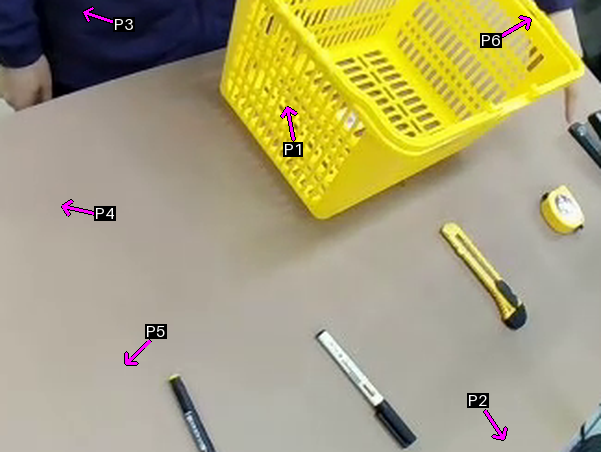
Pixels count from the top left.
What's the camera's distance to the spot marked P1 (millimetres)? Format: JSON {"estimate_mm": 625}
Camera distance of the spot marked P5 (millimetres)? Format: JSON {"estimate_mm": 543}
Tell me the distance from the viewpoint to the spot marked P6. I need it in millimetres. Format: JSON {"estimate_mm": 732}
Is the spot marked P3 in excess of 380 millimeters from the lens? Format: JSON {"estimate": true}
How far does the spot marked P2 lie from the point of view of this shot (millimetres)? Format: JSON {"estimate_mm": 653}
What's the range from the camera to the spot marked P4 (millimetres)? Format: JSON {"estimate_mm": 590}
